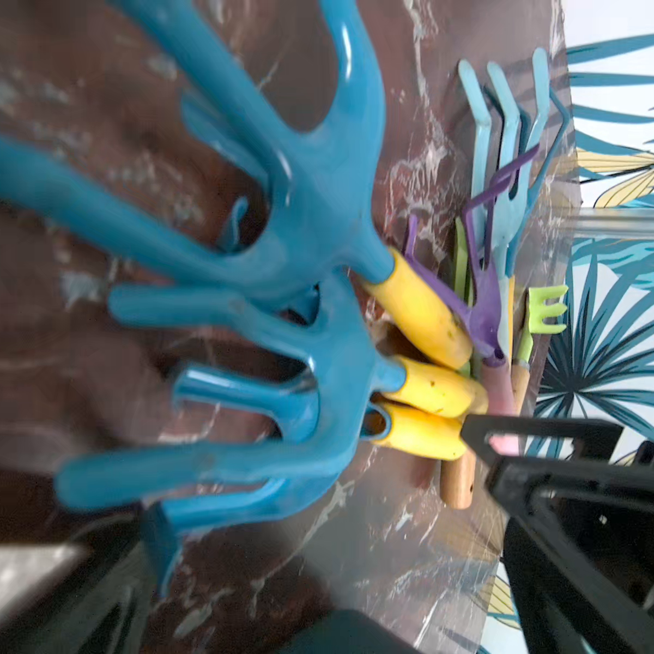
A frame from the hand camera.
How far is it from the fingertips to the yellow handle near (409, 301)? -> Roughly 8.5cm
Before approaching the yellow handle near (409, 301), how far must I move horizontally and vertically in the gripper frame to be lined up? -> Right 3.2cm, up 3.0cm
